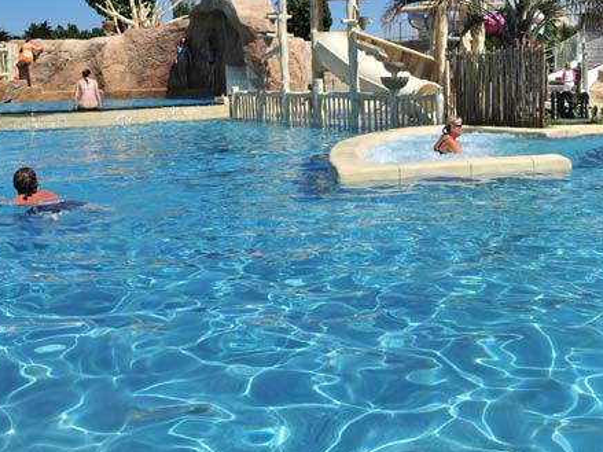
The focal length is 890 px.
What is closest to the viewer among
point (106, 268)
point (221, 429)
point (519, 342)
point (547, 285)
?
point (221, 429)

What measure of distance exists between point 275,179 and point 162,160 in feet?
11.5

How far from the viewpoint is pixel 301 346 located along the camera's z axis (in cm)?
508

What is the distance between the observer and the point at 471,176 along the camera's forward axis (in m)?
10.5

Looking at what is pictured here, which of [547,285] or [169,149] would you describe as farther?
[169,149]

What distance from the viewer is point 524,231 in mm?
7903

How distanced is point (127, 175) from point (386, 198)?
4.67m

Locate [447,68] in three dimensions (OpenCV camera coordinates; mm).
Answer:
(3094, -3345, 18816)

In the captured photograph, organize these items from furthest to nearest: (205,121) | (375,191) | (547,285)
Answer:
1. (205,121)
2. (375,191)
3. (547,285)

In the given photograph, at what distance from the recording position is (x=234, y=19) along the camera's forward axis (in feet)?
110

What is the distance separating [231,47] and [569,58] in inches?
512

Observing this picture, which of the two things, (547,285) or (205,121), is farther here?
(205,121)

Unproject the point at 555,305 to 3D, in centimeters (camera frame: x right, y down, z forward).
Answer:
(164, 51, 558)

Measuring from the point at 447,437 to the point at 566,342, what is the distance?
139 centimetres

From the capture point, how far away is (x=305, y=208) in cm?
953

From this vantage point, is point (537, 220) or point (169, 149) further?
point (169, 149)

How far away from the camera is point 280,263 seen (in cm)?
710

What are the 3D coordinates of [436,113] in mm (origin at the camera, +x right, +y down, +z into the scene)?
(2749, -2293, 18074)

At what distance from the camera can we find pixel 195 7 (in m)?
36.9

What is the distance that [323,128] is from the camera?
20.2m

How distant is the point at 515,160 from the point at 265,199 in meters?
3.08

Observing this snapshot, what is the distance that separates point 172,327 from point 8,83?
31499 millimetres

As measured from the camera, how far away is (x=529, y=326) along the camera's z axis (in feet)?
17.1
